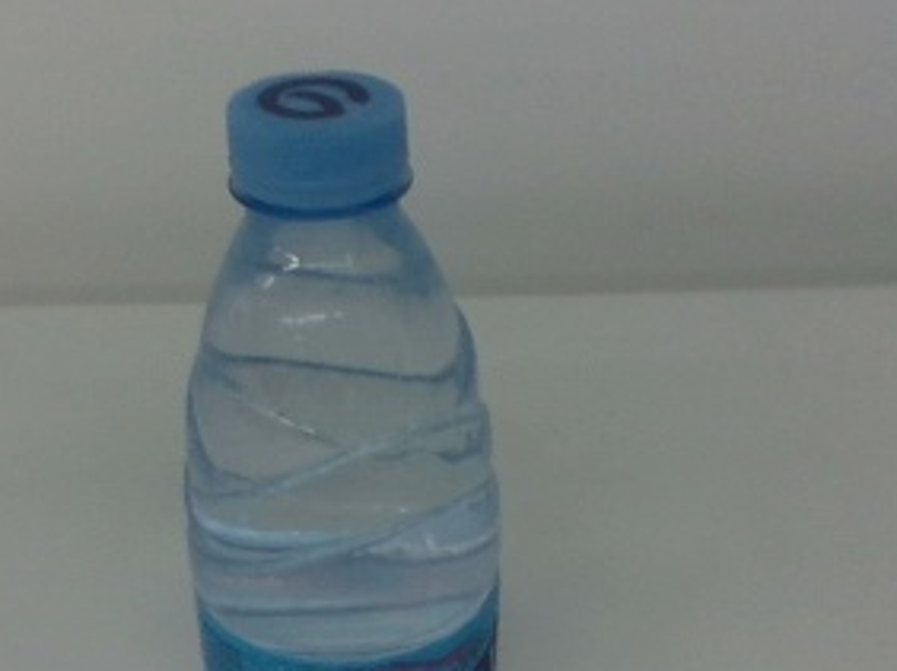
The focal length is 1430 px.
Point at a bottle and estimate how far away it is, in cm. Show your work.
Pixel: (345, 510)
Opposite edges: (189, 456), (488, 456)
Size in pixels = 488 - 189 = 299 px
Real size ≈ 5.8 cm
Distance = focal length * real size / size in pixels = 1430 * 5.8 / 299 = 27.7 cm
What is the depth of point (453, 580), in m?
0.277
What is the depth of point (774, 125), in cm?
54.9
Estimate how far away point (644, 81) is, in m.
0.539
